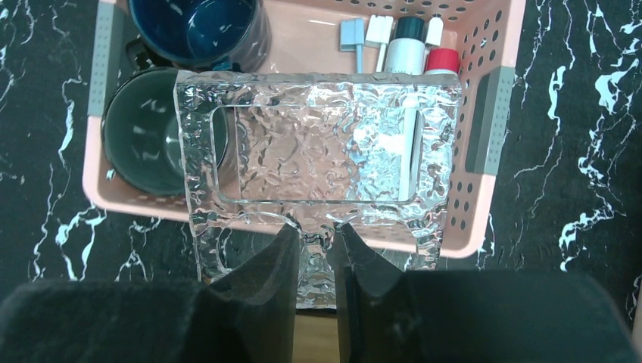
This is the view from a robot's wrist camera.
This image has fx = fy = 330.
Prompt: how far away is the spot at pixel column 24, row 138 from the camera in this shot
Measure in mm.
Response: 310 millimeters

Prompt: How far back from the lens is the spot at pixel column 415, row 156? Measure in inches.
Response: 4.9 inches

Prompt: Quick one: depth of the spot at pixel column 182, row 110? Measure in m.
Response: 0.114 meters

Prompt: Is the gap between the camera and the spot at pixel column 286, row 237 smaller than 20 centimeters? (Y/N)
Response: Y

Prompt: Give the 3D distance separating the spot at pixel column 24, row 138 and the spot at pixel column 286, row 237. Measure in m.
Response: 0.339 meters

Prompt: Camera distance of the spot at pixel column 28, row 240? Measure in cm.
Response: 31.7 centimeters

